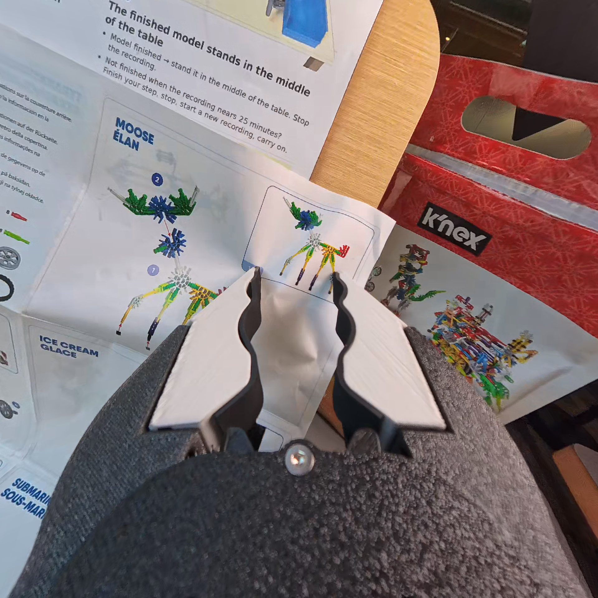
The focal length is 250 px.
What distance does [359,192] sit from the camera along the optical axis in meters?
0.145

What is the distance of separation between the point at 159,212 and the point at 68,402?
6.11 inches

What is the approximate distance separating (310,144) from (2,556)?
326 millimetres

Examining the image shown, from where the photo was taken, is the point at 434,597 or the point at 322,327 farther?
the point at 322,327

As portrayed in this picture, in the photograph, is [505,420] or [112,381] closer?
[112,381]

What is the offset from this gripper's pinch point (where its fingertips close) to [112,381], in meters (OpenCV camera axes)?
(-0.125, 0.070, 0.016)

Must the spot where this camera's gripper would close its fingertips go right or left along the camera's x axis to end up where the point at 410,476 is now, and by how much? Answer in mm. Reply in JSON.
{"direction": "right", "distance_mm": 22}

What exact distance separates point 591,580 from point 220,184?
54.3 cm

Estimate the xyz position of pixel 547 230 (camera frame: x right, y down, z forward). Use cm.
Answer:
(14.6, -4.1, 14.7)

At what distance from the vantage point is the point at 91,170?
14.4 centimetres

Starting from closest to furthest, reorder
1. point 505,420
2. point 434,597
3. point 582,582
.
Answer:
point 434,597, point 505,420, point 582,582

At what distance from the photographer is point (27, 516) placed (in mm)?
180

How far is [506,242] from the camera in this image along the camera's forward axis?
16.9 cm

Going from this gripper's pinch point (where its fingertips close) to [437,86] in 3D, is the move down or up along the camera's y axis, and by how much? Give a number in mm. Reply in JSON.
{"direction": "up", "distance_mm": 138}

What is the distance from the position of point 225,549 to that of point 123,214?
165 mm

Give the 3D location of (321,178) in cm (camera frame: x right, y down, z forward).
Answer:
(1.3, -6.9, 14.4)

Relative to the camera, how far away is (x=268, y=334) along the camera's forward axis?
0.150 metres

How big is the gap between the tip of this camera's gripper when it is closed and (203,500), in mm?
120

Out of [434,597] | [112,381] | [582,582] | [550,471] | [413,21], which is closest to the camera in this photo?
[434,597]

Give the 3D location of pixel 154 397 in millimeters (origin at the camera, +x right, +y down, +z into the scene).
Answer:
(-39, 27, 68)

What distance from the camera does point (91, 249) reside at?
147mm

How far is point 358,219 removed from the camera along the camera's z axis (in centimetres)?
14.4

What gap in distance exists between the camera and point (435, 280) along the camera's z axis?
221mm

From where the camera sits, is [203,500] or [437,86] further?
[437,86]

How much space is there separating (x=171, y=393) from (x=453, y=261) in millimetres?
219

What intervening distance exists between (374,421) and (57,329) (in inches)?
7.69

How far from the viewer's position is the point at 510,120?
0.230m
